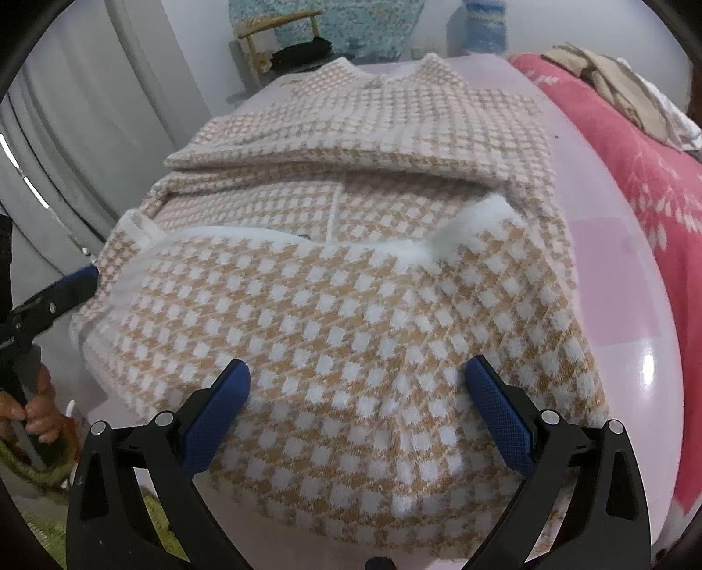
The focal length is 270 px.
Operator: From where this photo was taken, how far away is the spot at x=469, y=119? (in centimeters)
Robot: 18.7 centimeters
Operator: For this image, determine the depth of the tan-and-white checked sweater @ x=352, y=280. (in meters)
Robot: 0.126 meters
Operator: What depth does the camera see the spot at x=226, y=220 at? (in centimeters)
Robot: 19.9 centimeters
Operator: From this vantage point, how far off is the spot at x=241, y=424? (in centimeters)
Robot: 9.7 centimeters
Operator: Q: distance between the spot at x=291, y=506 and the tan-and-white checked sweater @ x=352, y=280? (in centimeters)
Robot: 10.3 centimeters
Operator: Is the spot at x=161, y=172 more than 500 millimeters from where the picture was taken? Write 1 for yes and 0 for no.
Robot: 1
